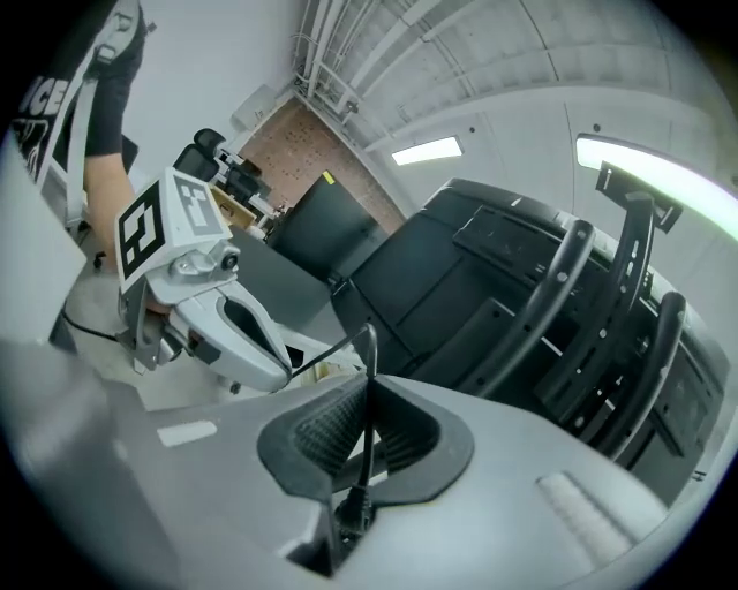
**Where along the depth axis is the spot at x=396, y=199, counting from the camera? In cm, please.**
338.4 centimetres or so.

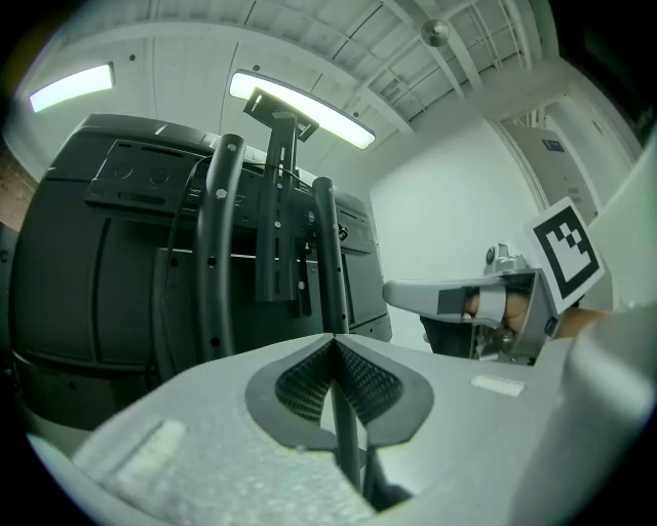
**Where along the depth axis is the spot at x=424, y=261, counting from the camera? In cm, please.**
117.5 centimetres or so.

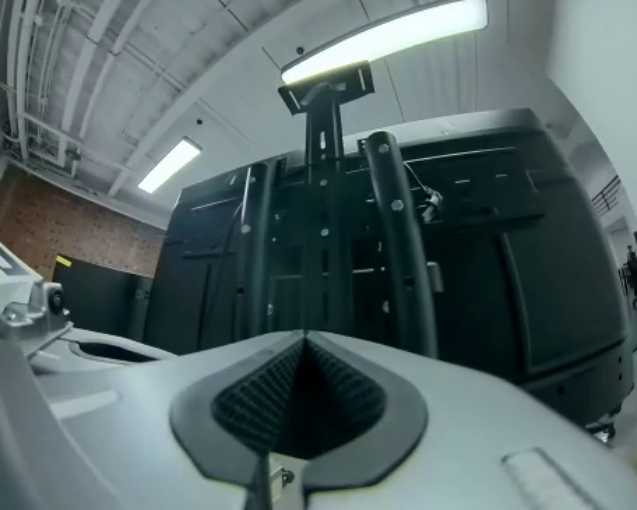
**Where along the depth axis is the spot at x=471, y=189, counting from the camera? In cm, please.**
25.3 centimetres or so.

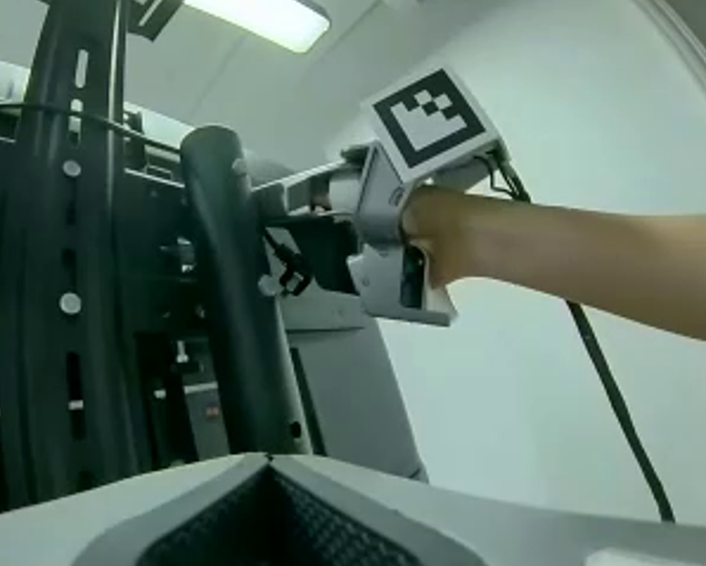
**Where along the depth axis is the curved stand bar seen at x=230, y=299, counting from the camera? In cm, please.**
20.7 centimetres or so.

